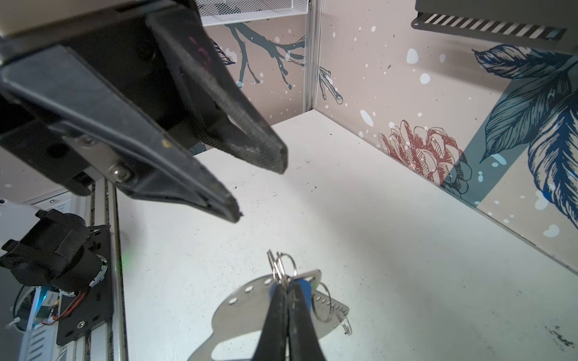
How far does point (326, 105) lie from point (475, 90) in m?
0.466

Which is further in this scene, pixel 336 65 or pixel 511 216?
pixel 336 65

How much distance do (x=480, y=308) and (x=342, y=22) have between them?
2.390ft

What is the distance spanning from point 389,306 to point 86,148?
0.425 meters

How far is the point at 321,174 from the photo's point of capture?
0.569m

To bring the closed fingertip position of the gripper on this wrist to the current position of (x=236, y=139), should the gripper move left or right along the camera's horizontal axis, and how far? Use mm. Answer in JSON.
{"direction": "left", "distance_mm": 27}

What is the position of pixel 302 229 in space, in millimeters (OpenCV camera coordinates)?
(31, 109, 452)

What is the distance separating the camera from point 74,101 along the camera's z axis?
64mm

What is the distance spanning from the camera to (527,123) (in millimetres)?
389

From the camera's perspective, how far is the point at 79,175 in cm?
10.6

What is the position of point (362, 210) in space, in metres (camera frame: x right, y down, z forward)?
(0.177, 0.073, 0.484)

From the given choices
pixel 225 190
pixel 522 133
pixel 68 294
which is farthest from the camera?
pixel 522 133

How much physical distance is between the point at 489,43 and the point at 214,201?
580 mm

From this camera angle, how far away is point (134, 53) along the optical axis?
0.290 ft

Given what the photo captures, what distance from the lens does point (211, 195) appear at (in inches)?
2.63

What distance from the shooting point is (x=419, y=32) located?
47.5 cm

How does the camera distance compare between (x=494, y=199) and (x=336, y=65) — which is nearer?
(x=494, y=199)

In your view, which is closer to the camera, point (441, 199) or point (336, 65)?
point (441, 199)

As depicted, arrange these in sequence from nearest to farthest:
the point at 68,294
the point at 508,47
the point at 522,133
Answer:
the point at 68,294
the point at 508,47
the point at 522,133

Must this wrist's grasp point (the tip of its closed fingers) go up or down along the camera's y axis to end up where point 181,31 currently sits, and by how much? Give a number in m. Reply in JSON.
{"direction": "up", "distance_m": 0.109}

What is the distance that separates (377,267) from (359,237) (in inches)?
2.48

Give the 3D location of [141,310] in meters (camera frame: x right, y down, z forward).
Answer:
(-0.254, 0.216, 0.351)

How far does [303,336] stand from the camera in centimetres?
6.4

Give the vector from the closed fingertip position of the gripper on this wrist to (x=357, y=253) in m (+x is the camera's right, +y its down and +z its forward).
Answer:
(0.141, 0.093, 0.317)

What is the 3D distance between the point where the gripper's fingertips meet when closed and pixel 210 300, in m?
0.336

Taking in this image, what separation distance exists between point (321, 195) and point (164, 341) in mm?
398

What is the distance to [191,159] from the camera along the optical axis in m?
0.068
